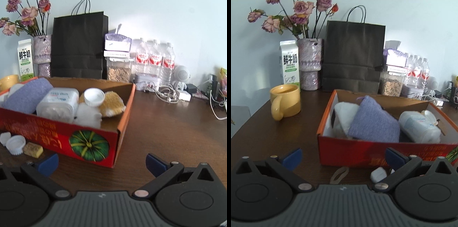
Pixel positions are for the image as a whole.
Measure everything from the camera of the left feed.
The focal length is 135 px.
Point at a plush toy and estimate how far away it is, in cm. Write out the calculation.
Location: (111, 104)
Opposite edges: (104, 93), (115, 115)
Size in pixels = √((115 - 104)² + (115 - 93)²) = 25 px
Actual size ≈ 5.3 cm
Depth = focal length · actual size / size in pixels = 135 · 5.3 / 25 = 28.6 cm
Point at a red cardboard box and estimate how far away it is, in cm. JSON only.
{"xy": [59, 136], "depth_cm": 19.0}
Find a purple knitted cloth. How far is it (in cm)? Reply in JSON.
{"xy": [28, 95], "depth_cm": 26.6}
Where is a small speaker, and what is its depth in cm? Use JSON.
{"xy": [182, 75], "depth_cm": 51.1}
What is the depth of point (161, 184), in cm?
6.2
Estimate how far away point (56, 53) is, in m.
0.550
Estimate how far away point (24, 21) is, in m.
0.388
